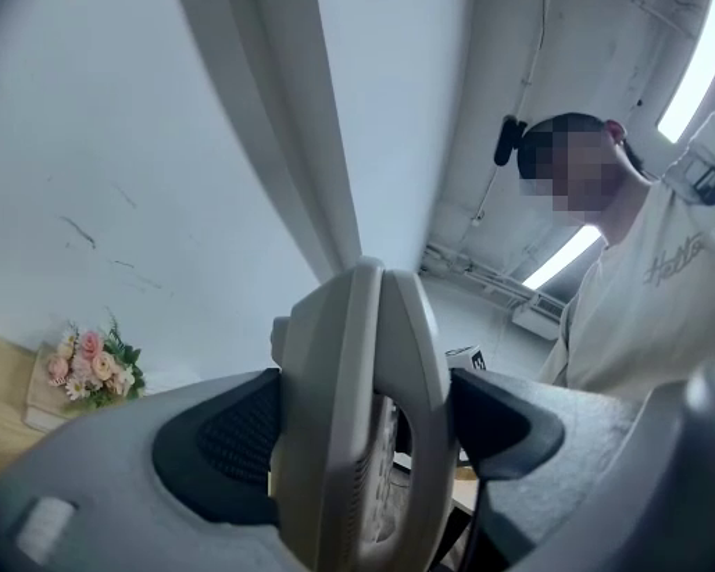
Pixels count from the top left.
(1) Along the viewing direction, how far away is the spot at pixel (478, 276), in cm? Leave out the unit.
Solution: 289.8
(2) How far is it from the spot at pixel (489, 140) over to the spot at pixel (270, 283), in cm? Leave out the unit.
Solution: 212.1
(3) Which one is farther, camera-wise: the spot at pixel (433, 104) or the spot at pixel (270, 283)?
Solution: spot at pixel (433, 104)
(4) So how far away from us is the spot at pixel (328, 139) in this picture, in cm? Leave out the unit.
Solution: 45.6
